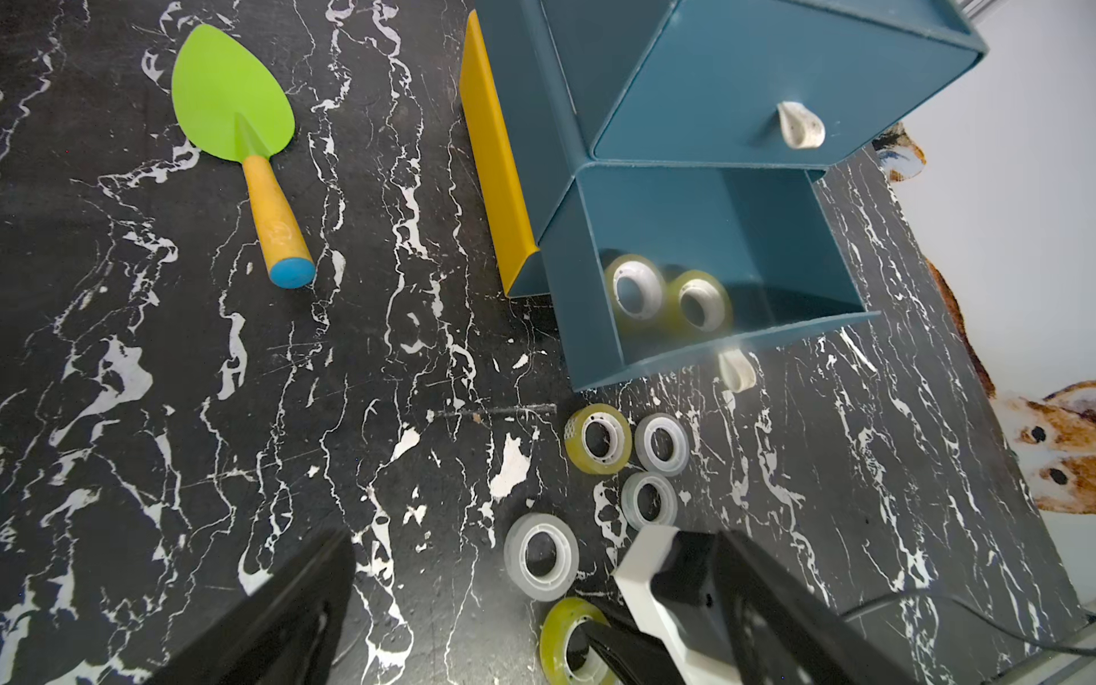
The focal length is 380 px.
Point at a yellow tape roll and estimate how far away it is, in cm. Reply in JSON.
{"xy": [603, 415], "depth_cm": 29.2}
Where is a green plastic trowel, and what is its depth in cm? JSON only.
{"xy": [234, 112], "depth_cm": 28.2}
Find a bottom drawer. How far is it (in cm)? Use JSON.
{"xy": [736, 224], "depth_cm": 30.6}
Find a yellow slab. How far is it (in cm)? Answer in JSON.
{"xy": [508, 217], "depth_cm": 26.6}
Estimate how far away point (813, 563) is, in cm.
32.8
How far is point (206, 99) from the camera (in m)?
0.28
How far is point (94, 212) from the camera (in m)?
0.24
